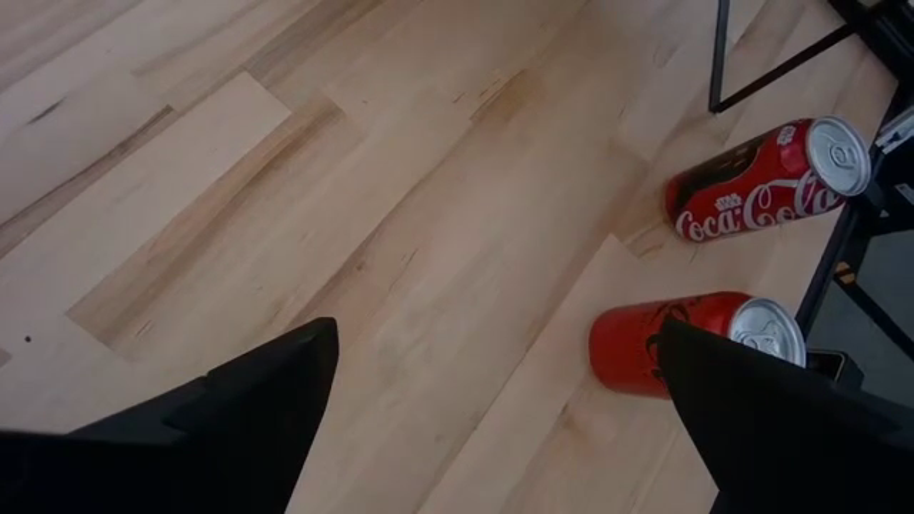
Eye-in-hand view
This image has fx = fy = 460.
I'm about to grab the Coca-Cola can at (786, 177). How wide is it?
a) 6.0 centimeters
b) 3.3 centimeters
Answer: a)
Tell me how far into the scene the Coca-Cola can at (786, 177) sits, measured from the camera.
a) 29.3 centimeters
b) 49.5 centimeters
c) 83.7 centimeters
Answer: a)
